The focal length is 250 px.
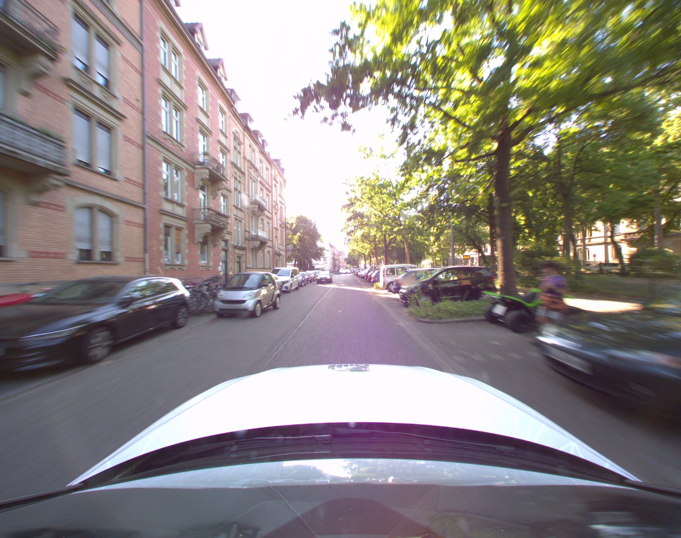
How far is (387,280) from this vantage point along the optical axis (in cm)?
1751

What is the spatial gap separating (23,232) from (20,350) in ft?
23.2

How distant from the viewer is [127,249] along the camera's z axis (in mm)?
11631

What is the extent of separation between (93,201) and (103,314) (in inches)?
340

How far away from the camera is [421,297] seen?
29.9ft

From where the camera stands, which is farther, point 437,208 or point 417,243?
point 417,243

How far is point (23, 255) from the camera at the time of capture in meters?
7.89

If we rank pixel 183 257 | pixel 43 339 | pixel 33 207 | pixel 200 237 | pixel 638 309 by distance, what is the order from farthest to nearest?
pixel 200 237 → pixel 183 257 → pixel 33 207 → pixel 43 339 → pixel 638 309

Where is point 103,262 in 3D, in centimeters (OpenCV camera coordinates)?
(-990, -19, 1045)

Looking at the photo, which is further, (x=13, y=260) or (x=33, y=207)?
(x=33, y=207)

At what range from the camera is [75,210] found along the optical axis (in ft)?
31.2

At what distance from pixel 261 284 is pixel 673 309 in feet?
30.5

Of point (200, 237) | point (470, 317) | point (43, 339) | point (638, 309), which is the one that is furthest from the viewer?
point (200, 237)

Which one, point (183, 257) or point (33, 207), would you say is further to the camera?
point (183, 257)

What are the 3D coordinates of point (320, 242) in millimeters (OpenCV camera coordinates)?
(-5927, -6003, 61004)

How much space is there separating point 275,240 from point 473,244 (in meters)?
25.0

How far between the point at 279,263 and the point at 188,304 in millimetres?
29545

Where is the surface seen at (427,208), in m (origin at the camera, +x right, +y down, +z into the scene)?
(5.56, -3.91, 17.29)

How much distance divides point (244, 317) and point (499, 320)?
7.77 metres

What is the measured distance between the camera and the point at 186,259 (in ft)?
52.1

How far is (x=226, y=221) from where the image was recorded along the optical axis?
69.9 ft

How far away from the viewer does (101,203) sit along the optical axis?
10.4m

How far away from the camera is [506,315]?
5.71m
